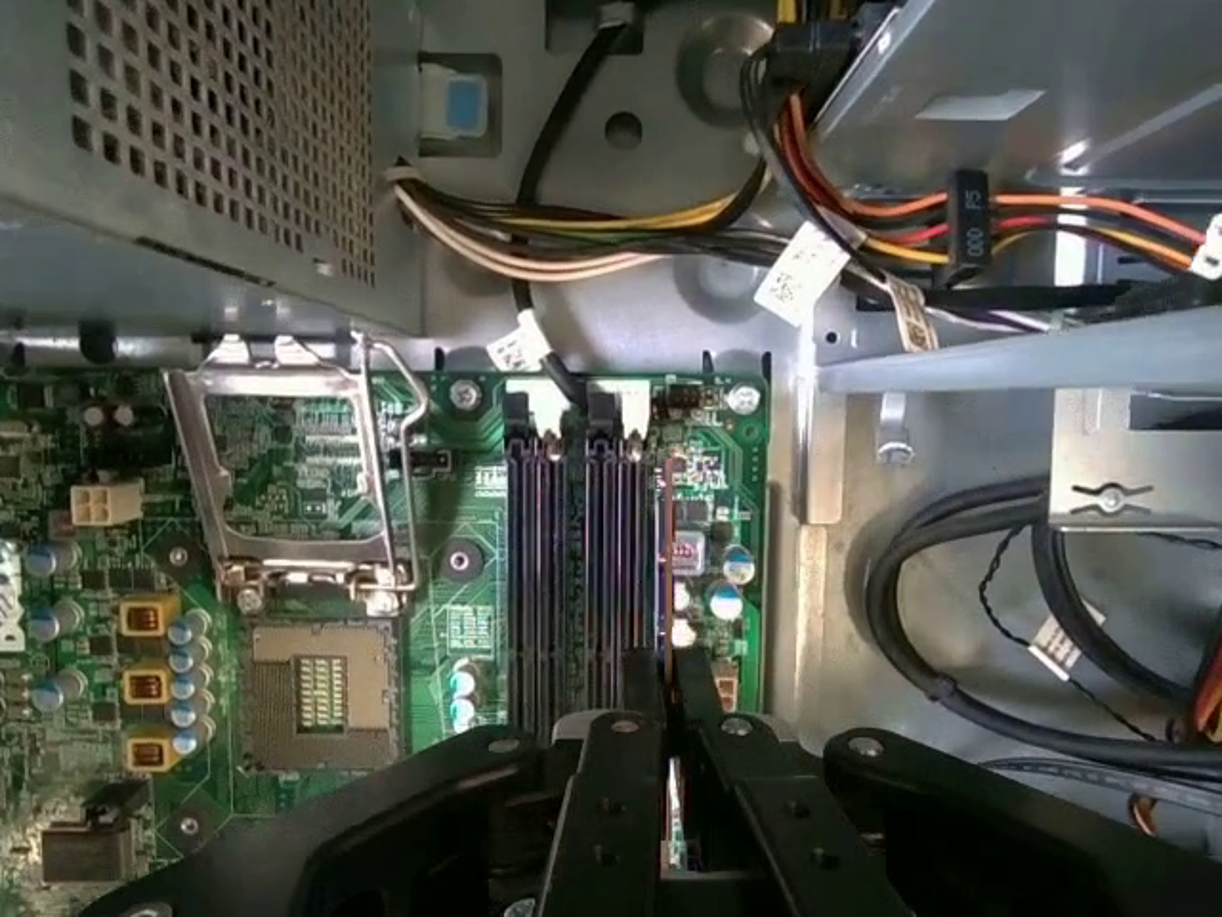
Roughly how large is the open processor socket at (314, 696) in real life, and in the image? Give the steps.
Real size ≈ 4.0 cm
Opposite edges: (242, 698), (393, 695)
Apparent size = √((393 − 242)² + (698 − 695)²) = 151 px
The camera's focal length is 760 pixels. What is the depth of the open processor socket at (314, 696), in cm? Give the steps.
Distance = focal length × real size ÷ apparent size = 760 × 4.0 ÷ 151 = 20.1 cm
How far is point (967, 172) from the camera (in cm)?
16.8
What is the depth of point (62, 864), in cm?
20.4
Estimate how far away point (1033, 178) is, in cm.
17.5
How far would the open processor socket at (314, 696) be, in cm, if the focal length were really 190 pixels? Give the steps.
Distance = focal length × real size ÷ apparent size = 190 × 4.0 ÷ 151 = 5.0 cm
